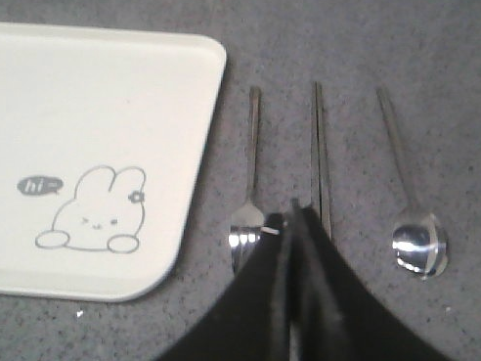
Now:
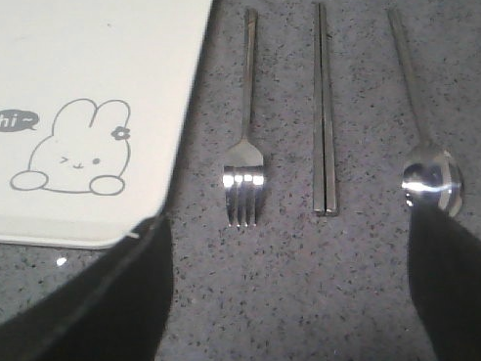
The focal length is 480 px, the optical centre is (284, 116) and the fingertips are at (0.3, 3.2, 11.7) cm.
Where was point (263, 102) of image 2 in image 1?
[265, 169]
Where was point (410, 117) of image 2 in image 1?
[398, 183]
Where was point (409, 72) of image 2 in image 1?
[397, 143]
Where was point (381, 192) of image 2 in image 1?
[374, 250]
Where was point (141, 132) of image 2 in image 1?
[155, 196]
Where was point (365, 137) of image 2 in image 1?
[358, 201]
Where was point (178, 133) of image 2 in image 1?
[189, 197]
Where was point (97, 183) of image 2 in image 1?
[114, 242]
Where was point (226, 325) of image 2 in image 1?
out of view
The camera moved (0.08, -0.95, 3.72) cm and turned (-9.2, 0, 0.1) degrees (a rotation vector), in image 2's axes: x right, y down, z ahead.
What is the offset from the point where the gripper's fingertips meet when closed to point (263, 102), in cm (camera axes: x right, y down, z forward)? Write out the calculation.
Same point in image 1: (265, 169)
Lens distortion: small, but the parallax is too slight for a reliable depth
Estimated depth: about 33.1 cm
Right of the camera = (x - centre x) * depth / focal length = (263 - 284) * 33.1 / 480 = -1.4 cm
Down from the camera = (y - centre y) * depth / focal length = (102 - 116) * 33.1 / 480 = -1.0 cm
From the fingertips = (right, down, depth) - fingertips = (-1.4, -1.0, 33.1) - (0.3, 3.2, 11.7) = (-1.7, -4.2, 21.4) cm
If I closed now, would that point be between the fingertips? no
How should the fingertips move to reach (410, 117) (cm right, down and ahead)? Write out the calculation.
Same point in image 1: (398, 183)
Lens distortion: small, but the parallax is too slight for a reliable depth
Estimated depth: about 32.6 cm
Right of the camera = (x - centre x) * depth / focal length = (410 - 284) * 32.6 / 480 = 8.6 cm
Down from the camera = (y - centre y) * depth / focal length = (117 - 116) * 32.6 / 480 = 0.1 cm
From the fingertips = (right, down, depth) - fingertips = (8.6, 0.1, 32.6) - (0.3, 3.2, 11.7) = (8.3, -3.1, 20.9) cm
If I closed now, would that point be between the fingertips? no
